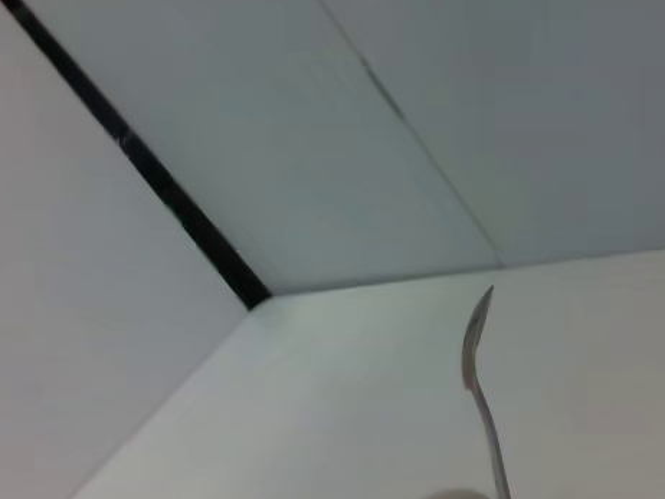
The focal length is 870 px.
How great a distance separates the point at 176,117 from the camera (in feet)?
2.810

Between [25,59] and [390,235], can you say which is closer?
[390,235]

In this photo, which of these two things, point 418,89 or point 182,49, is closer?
point 418,89

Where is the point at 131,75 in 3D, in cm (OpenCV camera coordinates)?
(-19.8, -17.2, 85.3)

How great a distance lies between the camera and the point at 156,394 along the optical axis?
92.4 cm

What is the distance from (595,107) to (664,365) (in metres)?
0.160

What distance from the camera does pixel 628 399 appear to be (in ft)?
1.595

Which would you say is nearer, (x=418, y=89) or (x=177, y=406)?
(x=418, y=89)

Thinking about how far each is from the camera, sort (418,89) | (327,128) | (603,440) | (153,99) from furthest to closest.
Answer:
(153,99) > (327,128) > (418,89) > (603,440)

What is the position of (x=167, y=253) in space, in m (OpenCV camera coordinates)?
(-0.179, 0.005, 0.947)

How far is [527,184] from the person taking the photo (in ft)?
2.036

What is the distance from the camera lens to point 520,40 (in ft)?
1.758

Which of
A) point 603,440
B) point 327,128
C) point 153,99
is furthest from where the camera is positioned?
point 153,99

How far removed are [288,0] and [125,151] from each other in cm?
35.5

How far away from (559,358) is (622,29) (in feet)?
0.669

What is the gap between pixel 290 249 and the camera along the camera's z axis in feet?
2.968

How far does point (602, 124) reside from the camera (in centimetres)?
54.3

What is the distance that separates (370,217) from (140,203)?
290 millimetres

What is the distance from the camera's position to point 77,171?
892mm

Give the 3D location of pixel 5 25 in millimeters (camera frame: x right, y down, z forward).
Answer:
(-325, -223, 863)

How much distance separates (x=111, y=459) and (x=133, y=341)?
0.392 ft

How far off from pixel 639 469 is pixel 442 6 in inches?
11.75

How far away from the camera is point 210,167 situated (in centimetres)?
88.4
